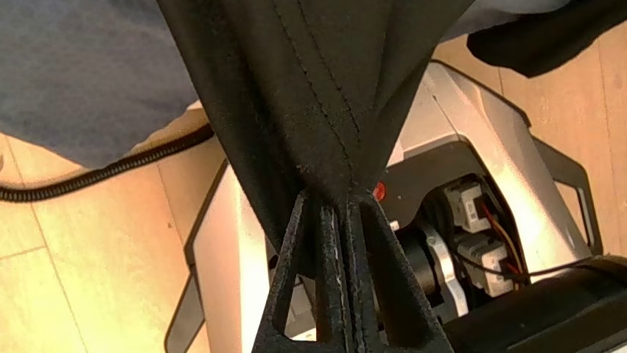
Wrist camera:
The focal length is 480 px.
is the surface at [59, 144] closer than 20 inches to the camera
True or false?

True

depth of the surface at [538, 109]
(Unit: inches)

Maybe 35.0 inches.

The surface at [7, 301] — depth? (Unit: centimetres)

Its depth is about 72.8 centimetres.

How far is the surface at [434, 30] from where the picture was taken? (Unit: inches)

I'd say 6.5 inches.

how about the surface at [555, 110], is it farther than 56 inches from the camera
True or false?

False

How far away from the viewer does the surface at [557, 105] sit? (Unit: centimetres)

Roughly 89.6 centimetres from the viewpoint.

